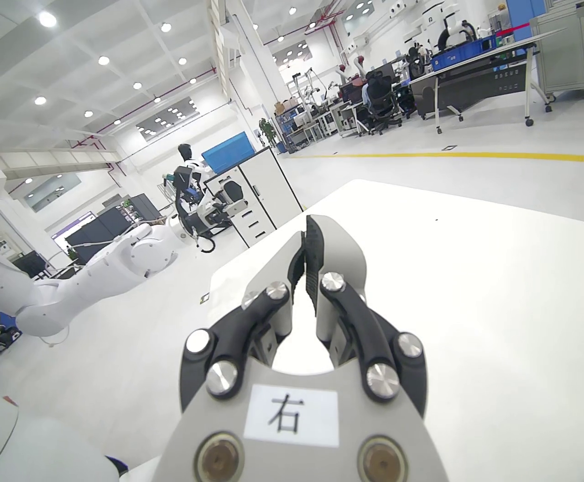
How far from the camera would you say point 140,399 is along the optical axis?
4.805ft

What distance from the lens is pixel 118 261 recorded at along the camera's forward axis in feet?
1.480

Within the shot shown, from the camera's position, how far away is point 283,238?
67.4 centimetres

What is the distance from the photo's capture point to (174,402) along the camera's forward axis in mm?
1302

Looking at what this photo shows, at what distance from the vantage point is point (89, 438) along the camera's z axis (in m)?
1.308

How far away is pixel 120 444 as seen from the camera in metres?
1.174

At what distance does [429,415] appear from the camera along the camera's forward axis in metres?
0.187
